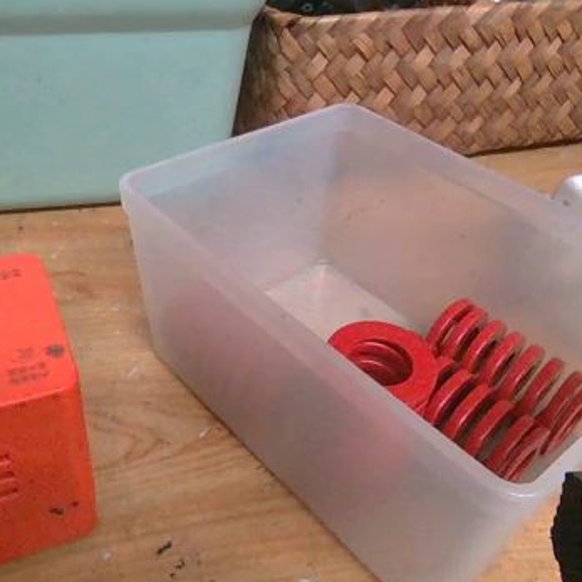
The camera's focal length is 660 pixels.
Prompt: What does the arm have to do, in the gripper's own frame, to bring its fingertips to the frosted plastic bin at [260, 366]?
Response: Right 0.005 meters / down 0.026 meters / forward 0.076 meters.

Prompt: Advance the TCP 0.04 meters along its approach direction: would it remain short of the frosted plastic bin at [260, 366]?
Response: Yes.

